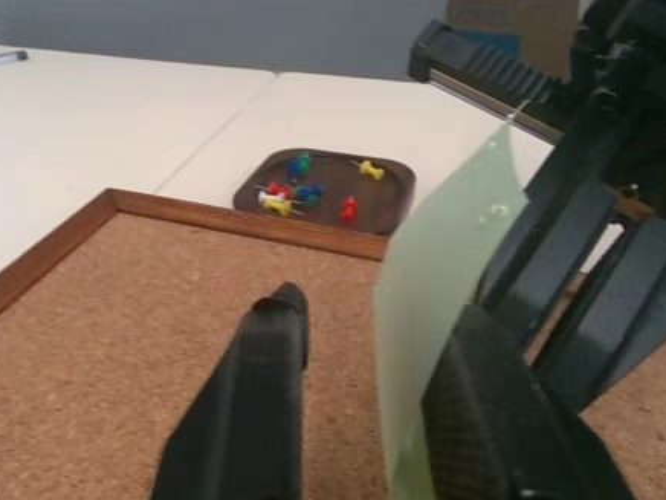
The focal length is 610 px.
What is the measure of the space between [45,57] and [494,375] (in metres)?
0.656

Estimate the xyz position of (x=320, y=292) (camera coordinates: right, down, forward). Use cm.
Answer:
(-0.5, 1.8, 25.1)

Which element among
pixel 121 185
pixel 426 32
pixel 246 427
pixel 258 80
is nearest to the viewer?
pixel 246 427

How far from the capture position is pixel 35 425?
18.6 cm

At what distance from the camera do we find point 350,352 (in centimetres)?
22.0

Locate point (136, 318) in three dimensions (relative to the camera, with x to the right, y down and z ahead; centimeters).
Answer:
(-7.7, 2.7, 23.3)

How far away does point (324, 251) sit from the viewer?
0.909 feet

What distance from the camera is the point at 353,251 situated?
0.275 m

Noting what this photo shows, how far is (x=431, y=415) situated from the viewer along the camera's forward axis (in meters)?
0.075

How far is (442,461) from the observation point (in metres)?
0.072

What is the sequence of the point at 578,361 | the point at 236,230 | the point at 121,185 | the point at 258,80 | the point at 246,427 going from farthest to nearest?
1. the point at 258,80
2. the point at 121,185
3. the point at 236,230
4. the point at 578,361
5. the point at 246,427

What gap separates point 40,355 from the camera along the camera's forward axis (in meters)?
0.214

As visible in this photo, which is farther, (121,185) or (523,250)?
(121,185)

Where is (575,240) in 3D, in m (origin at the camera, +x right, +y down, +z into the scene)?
(0.044, -0.002, 0.110)

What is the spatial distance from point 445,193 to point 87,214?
254mm

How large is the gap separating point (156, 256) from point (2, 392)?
9.2 centimetres

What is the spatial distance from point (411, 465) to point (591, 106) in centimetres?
8.5

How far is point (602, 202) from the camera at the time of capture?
115 millimetres

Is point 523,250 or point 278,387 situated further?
point 523,250

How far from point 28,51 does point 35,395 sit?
1.808ft

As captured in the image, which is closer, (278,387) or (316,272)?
(278,387)

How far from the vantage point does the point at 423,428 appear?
7.7cm
